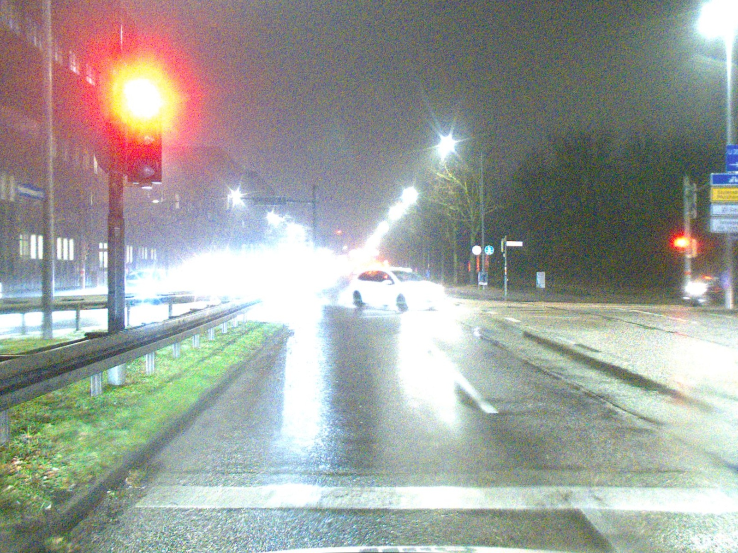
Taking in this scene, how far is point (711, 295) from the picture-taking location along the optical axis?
103 ft

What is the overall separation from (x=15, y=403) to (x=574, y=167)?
6830cm

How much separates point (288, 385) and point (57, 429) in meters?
4.33

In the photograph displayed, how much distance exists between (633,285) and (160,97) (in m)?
45.5

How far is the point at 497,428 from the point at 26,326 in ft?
34.6

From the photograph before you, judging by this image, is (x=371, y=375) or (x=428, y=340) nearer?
(x=371, y=375)

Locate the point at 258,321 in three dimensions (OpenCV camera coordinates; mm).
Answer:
(-2642, 1030, 17860)

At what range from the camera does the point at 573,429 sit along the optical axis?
24.5 ft

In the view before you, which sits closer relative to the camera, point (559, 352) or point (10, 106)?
point (559, 352)

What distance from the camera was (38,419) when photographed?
21.0 ft

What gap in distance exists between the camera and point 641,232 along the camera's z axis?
2276 inches

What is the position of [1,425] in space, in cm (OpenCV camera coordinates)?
(-268, 104, 548)

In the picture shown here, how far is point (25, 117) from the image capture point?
2255 inches

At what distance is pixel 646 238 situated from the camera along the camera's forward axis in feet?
181

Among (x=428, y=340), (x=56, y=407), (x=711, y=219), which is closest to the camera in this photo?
(x=56, y=407)

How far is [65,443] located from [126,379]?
320 cm

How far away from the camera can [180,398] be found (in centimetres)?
785

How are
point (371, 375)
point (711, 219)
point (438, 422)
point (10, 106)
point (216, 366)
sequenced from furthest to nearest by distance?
point (10, 106) > point (711, 219) > point (371, 375) > point (216, 366) > point (438, 422)

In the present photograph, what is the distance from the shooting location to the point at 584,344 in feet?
51.4

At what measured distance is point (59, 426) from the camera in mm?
6119

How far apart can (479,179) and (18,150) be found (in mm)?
33097

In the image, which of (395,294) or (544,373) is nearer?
(544,373)

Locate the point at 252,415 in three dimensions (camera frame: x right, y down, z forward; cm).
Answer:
(-125, 143, 804)
